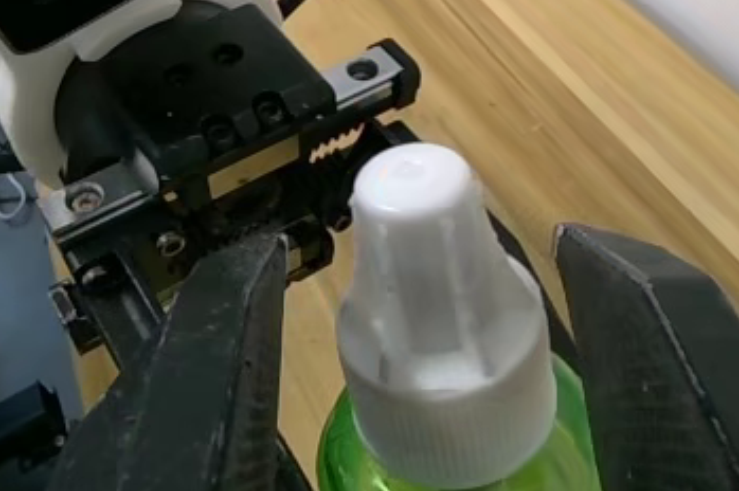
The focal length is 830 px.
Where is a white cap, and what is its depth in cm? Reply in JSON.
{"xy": [445, 354], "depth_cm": 9.4}
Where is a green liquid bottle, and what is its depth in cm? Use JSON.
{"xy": [454, 464], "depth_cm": 10.0}
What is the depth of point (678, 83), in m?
0.347
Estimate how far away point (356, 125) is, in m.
0.158
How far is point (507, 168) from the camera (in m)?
0.334
